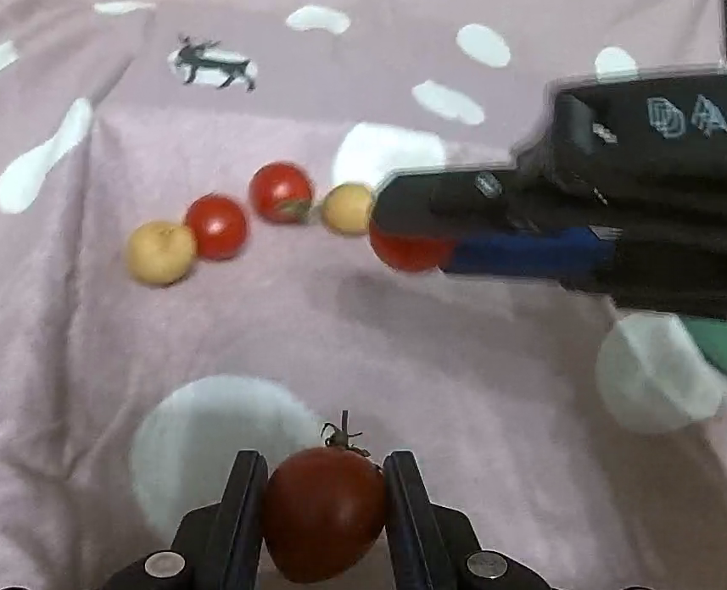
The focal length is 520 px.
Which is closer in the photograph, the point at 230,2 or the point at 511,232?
the point at 511,232

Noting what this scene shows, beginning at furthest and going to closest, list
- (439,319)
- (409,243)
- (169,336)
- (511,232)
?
(439,319) → (169,336) → (409,243) → (511,232)

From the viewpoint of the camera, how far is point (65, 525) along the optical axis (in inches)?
4.10

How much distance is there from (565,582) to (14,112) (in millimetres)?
351

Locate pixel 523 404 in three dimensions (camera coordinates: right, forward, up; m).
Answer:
(0.066, 0.203, -0.044)

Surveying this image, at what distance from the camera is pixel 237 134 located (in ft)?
0.804

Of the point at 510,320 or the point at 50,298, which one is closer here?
the point at 50,298

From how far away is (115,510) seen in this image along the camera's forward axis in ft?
0.406

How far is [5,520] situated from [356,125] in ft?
0.798

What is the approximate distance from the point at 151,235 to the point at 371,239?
0.274 feet

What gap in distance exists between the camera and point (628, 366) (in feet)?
0.739

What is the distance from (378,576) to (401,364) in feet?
0.277

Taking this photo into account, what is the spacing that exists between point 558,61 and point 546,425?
1.752ft

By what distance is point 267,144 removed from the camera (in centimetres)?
25.1

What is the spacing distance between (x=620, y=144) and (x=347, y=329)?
144 mm

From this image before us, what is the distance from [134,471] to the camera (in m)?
0.136

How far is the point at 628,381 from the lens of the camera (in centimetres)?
22.2

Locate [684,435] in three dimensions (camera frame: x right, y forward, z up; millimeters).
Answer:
(146, 198, -60)

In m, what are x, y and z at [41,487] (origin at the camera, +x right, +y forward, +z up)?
(-0.077, 0.102, -0.045)

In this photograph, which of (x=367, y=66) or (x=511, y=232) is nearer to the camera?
(x=511, y=232)

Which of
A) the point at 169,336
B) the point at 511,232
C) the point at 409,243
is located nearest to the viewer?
the point at 511,232

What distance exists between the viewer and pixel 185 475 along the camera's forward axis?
14.2 cm

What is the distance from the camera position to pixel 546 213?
0.107 metres
